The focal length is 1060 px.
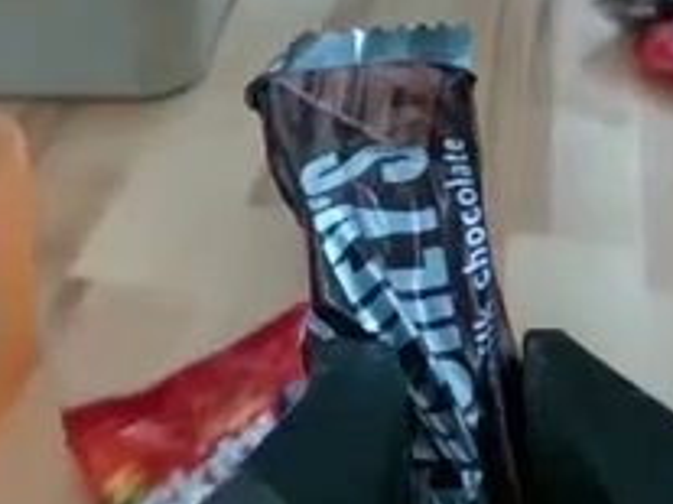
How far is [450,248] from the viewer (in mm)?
110

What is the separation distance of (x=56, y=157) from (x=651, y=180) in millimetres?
207

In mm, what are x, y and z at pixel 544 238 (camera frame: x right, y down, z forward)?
(66, -4, 333)

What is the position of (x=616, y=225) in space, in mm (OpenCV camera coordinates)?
(90, -9, 336)

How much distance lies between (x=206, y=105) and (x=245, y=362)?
15.0 cm

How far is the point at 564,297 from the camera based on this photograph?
12.26 inches

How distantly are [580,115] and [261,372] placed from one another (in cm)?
17.5

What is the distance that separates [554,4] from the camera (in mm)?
457

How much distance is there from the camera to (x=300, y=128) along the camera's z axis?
0.12 meters

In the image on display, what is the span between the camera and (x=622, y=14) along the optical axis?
0.44 m

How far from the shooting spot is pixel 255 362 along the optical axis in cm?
27.8

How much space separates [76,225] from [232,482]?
28.3 cm

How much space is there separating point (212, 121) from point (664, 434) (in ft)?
1.06

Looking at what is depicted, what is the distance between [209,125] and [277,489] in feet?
1.07

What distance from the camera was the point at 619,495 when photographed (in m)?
0.07

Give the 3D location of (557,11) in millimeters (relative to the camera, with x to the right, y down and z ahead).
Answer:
(96, -105, 451)

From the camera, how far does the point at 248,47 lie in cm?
43.2

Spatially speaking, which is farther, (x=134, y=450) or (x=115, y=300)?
(x=115, y=300)

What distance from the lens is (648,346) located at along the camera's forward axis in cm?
29.5
